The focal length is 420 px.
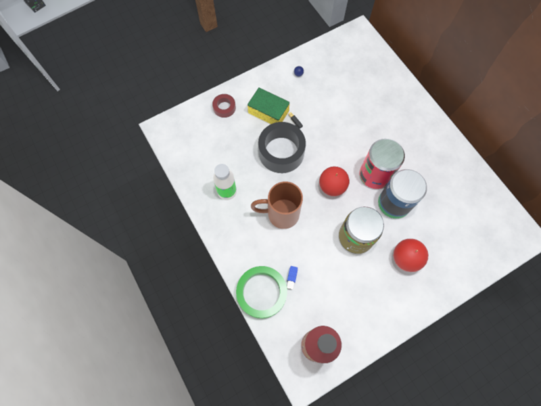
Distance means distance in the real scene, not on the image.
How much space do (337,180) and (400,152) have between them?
0.141 meters

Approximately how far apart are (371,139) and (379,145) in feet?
0.436

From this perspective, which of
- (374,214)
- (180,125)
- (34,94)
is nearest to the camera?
(374,214)

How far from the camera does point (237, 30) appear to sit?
216.8 cm

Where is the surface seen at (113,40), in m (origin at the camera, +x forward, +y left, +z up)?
(2.146, 0.798, 0.822)

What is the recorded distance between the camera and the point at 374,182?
92.3cm

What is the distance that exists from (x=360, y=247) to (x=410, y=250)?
0.101 m

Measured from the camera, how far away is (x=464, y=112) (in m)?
1.026

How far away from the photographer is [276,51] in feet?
6.964

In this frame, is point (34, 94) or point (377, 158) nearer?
point (377, 158)

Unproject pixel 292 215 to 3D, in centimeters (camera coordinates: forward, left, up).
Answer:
(84.8, -4.4, -2.5)

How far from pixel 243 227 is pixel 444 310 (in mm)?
455

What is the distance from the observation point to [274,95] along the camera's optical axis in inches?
39.31

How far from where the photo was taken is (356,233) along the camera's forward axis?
2.696 ft

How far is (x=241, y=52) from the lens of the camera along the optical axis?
2122 mm

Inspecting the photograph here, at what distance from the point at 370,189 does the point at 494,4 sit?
42.9 cm

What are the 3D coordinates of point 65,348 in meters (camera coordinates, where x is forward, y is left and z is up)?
(0.818, 0.396, -0.281)

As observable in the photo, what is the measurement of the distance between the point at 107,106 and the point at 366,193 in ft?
4.979

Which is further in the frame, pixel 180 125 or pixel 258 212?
pixel 180 125

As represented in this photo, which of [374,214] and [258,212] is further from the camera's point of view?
[258,212]

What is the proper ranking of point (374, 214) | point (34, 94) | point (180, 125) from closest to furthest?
point (374, 214) → point (180, 125) → point (34, 94)

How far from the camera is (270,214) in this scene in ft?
2.900

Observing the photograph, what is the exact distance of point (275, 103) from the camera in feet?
3.249
